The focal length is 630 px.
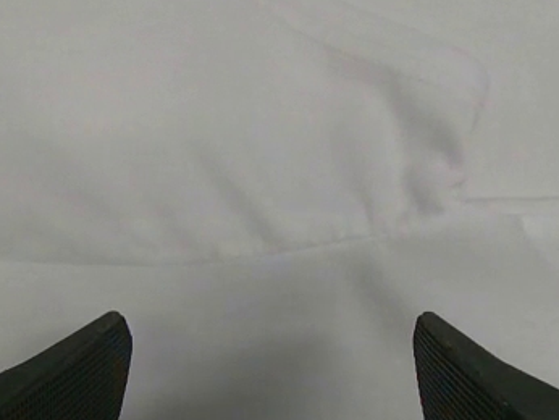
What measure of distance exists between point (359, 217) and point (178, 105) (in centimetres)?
6.7

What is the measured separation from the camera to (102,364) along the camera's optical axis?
0.128 metres

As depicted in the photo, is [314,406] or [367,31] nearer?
[314,406]

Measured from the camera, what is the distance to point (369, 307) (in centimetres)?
19.9

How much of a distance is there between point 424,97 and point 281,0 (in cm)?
5.7

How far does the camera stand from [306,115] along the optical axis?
0.679 feet

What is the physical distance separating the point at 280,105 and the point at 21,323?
10.2 cm

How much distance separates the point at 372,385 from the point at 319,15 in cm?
12.2

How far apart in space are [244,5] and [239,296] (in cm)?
9.4

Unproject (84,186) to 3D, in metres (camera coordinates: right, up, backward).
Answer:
(-0.058, 0.007, -0.190)

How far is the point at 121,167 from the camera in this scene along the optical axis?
0.193 metres

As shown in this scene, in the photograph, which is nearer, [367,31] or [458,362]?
[458,362]

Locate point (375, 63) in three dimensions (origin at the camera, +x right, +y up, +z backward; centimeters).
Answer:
(3.2, 4.9, -21.5)

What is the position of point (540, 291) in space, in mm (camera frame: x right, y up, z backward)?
(88, -28, -210)

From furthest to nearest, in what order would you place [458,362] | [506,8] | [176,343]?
[506,8] > [176,343] > [458,362]

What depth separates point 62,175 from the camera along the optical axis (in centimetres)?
19.0

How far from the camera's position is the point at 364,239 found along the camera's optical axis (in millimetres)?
203

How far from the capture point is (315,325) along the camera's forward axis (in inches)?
7.67

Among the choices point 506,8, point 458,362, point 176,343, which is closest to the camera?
point 458,362

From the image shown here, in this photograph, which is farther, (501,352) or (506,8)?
(506,8)

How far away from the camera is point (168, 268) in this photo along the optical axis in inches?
7.49

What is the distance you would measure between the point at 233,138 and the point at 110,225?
0.152 ft

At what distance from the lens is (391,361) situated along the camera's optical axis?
0.197 metres
